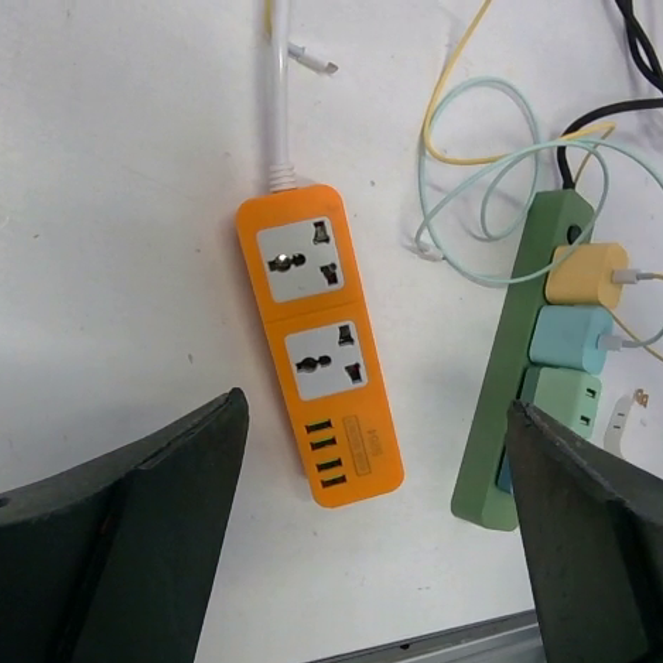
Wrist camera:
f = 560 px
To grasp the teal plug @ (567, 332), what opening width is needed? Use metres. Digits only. 0.044
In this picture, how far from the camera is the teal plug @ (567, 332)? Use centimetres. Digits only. 36.1
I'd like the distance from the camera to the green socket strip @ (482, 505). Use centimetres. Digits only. 36.8
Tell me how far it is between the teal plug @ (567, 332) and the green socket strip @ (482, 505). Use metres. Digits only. 0.127
